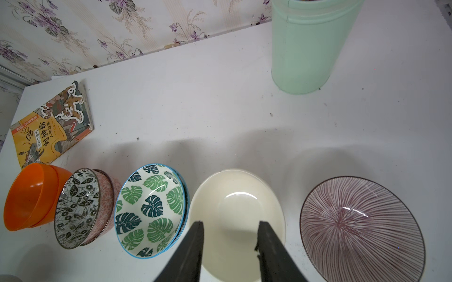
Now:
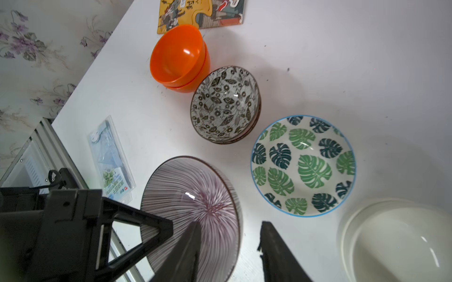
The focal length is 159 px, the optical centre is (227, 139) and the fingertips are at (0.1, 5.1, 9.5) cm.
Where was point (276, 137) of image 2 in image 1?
[137, 197]
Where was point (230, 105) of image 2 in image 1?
[98, 199]
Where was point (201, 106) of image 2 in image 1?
[70, 219]
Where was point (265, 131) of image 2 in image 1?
[118, 202]
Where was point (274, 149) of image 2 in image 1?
[145, 206]
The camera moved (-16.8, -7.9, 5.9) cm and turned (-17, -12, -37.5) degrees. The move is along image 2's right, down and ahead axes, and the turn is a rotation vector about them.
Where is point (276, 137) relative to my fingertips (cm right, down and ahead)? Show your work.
Same point in image 1: (137, 197)
Lens distortion: small
Corrected for the turn = (137, 197) rotated by (17, 12, 37.5) degrees = (175, 99)
Disparity in x = 175 − 276 = -101 px
Pixels from centre = 175 − 227 = -52 px
Depth = (focal length × move right − pixels from centre × move ahead) / disparity = (159 × (-16.8) − (-52) × 5.9) / (-101) = (-2671.2 − (-306.8)) / (-101) = -2364.4 / (-101) = 23.4 cm
Right of the camera = (x − centre x) × depth / focal length = (276 − 227) × 23.4 / 159 = 7.2 cm
Down from the camera = (y − centre y) × depth / focal length = (137 − 139) × 23.4 / 159 = -0.3 cm
From the fingertips = (right, down, depth) − fingertips = (7.2, -0.3, 23.4) − (0.1, 5.1, 9.5) = (7.1, -5.4, 13.9) cm
If I closed now, would that point be between the fingertips? no
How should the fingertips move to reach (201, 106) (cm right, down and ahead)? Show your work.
Same point in image 1: (70, 219)
Lens distortion: small
Corrected for the turn = (70, 219) rotated by (17, 12, 37.5) degrees = (126, 81)
Disparity in x = 126 − 201 = -75 px
Pixels from centre = 126 − 227 = -101 px
Depth = (focal length × move right − pixels from centre × move ahead) / disparity = (159 × (-16.8) − (-101) × 5.9) / (-75) = (-2671.2 − (-595.9)) / (-75) = -2075.3 / (-75) = 27.7 cm
Right of the camera ≈ -4.5 cm
Down from the camera ≈ -5.4 cm
From the fingertips = (right, down, depth) − fingertips = (-4.5, -5.4, 27.7) − (0.1, 5.1, 9.5) = (-4.6, -10.5, 18.2) cm
If I closed now, would that point be between the fingertips? no
